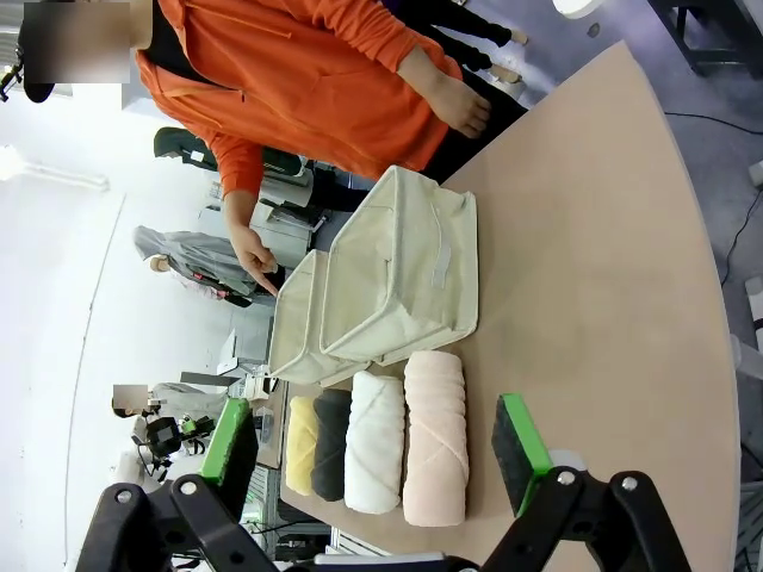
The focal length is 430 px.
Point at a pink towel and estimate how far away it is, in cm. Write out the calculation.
Pixel: (435, 435)
Opposite edges: (408, 438), (467, 438)
Size in pixels = 467 − 408 = 59 px
Actual size ≈ 7.1 cm
Depth = focal length × actual size / size in pixels = 430 × 7.1 / 59 = 51.7 cm
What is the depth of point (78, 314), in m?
4.07
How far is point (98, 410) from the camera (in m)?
4.08
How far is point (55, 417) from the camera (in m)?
3.70
